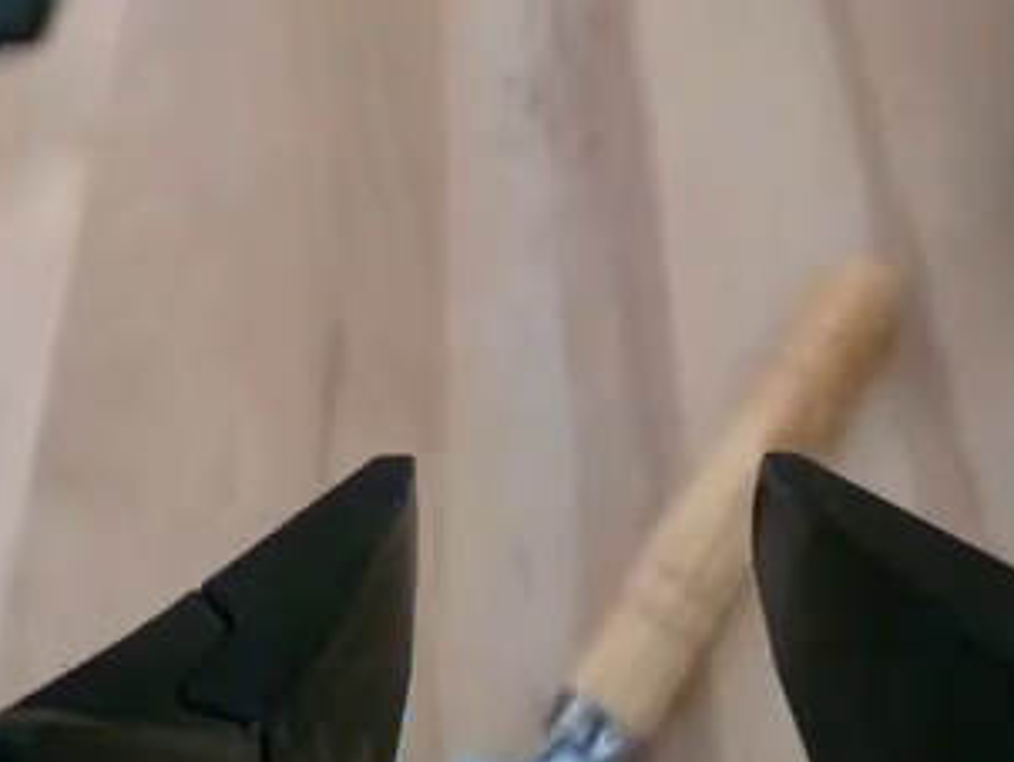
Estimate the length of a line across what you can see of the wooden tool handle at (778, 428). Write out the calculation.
Physical size: about 9.4 cm
Edge pixels: (606, 710), (878, 266)
Size in the image = sqrt((878 - 606)^2 + (710 - 266)^2) = 521 px
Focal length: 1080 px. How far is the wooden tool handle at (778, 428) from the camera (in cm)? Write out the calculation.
Distance from the camera = focal length * physical size / size in the image = 1080 * 9.4 / 521 = 19.5 cm
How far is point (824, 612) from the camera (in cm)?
8.6
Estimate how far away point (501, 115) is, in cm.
25.3
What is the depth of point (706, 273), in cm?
21.8
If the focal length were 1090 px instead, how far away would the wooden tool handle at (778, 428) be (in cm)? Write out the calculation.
Distance from the camera = focal length * physical size / size in the image = 1090 * 9.4 / 521 = 19.7 cm
